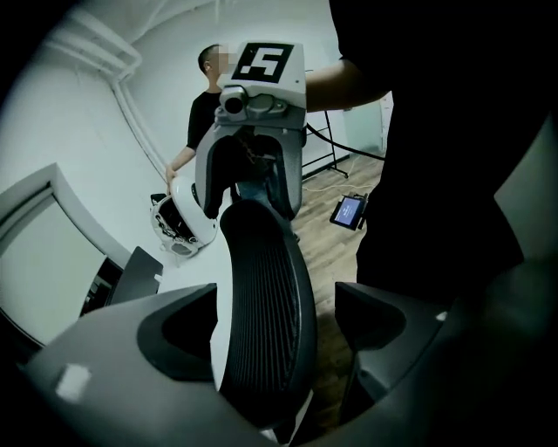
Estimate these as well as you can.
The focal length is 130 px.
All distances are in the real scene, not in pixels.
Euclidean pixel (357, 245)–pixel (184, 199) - 1.50 m
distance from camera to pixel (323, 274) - 1.22 m
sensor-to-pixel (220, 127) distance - 0.14 m
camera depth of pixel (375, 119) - 1.80 m
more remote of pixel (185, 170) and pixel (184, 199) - Pixel (185, 170)
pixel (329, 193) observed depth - 1.87 m
